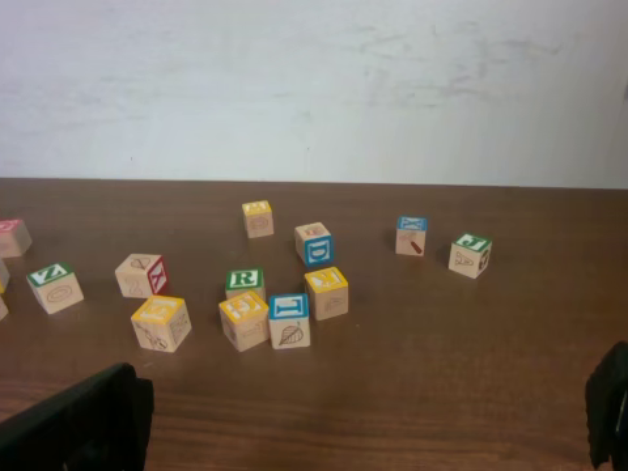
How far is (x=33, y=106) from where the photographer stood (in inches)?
25.30

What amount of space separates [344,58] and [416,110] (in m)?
0.121

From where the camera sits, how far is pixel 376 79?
0.567 metres

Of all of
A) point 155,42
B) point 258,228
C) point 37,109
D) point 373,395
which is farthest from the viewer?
point 37,109

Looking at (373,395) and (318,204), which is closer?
(373,395)

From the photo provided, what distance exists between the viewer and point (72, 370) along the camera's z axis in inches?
13.25

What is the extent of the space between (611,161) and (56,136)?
817mm

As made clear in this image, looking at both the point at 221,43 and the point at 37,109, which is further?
the point at 37,109

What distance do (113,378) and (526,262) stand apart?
17.36 inches

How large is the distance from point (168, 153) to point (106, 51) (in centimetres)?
15.3

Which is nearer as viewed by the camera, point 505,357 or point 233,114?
point 505,357

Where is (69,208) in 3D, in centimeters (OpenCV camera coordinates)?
(-32.5, -3.6, 59.2)

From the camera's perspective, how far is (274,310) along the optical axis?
0.336m

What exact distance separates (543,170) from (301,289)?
0.421 metres

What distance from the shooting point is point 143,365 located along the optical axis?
0.337m

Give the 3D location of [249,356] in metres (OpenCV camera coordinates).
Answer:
(-0.050, 0.095, 0.339)

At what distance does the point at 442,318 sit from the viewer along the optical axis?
1.199 ft

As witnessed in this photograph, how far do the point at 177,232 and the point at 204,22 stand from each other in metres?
0.275

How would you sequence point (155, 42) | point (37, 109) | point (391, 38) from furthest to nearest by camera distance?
point (37, 109) > point (155, 42) > point (391, 38)

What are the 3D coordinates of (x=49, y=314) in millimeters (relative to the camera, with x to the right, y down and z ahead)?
(-237, 71, 399)

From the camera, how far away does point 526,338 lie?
33.9 centimetres

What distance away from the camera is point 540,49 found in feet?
1.712

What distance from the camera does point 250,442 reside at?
27.2 cm
